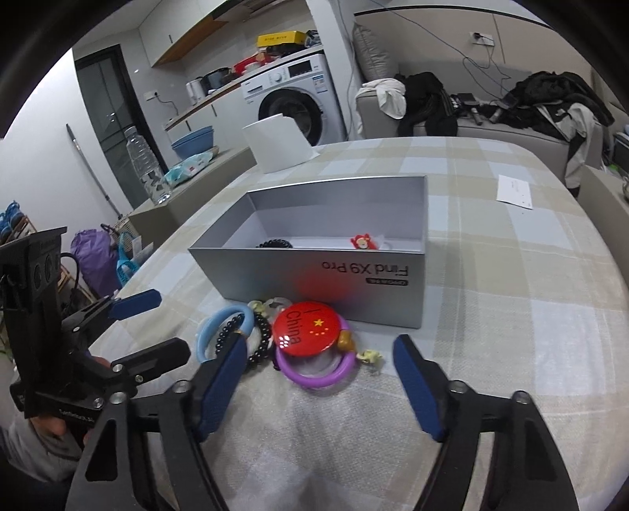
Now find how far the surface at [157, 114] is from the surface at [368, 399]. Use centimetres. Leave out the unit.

273.3

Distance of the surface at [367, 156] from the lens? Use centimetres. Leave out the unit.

41.9

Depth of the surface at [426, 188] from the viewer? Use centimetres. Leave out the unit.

14.8

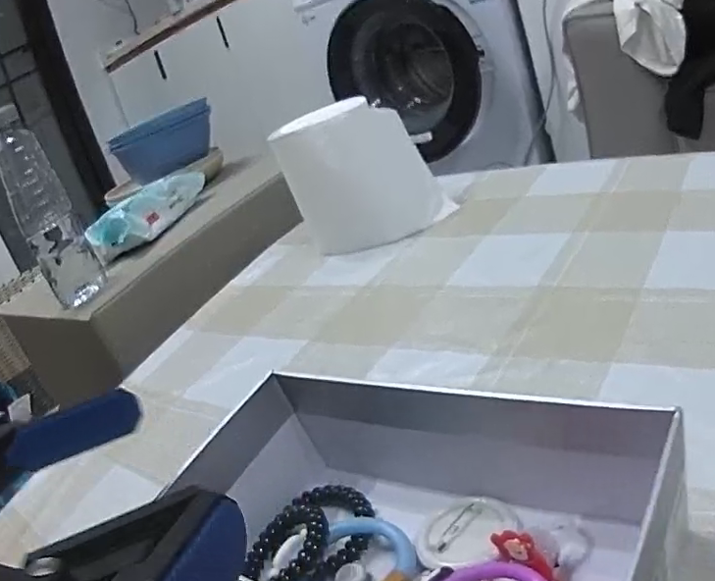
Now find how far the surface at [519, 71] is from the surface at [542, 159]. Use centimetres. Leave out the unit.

23.6

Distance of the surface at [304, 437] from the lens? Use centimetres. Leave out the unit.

28.5

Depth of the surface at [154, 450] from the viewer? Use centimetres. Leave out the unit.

38.3

